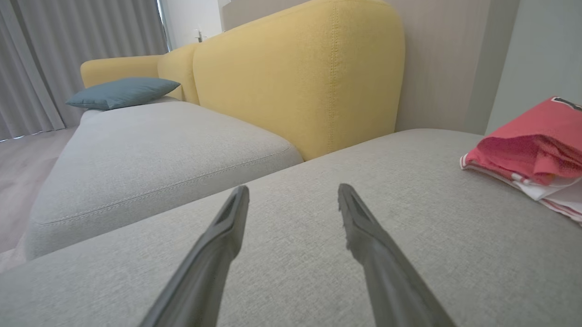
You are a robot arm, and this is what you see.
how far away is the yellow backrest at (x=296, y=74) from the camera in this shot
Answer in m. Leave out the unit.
0.588
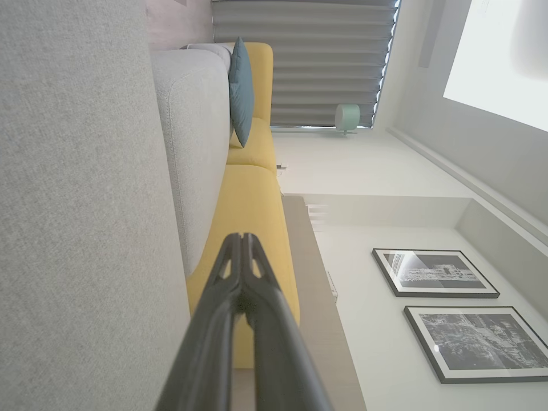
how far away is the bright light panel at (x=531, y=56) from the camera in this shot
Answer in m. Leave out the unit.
2.042
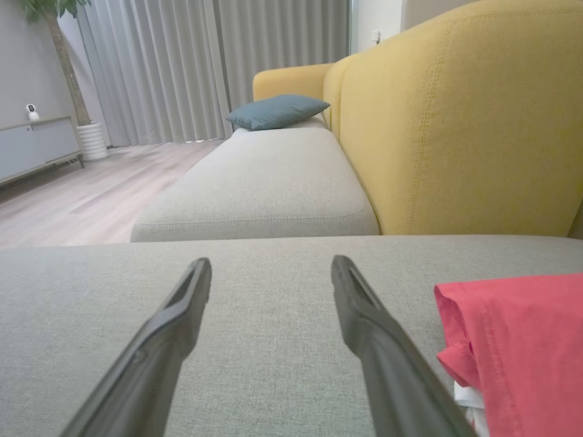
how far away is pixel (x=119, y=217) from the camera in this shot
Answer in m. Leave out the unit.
1.592
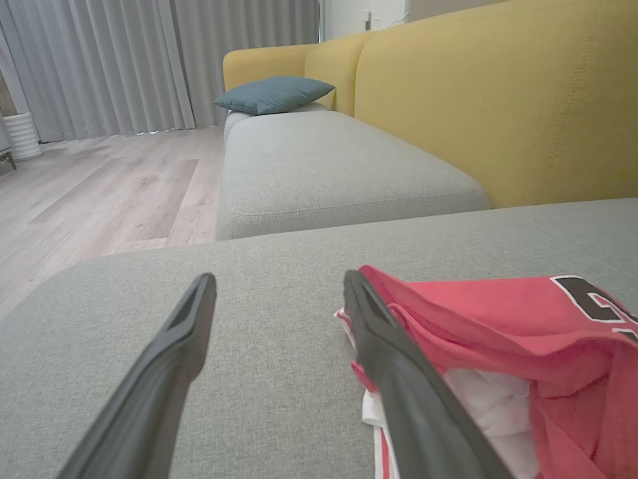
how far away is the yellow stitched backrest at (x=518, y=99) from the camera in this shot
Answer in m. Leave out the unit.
0.672
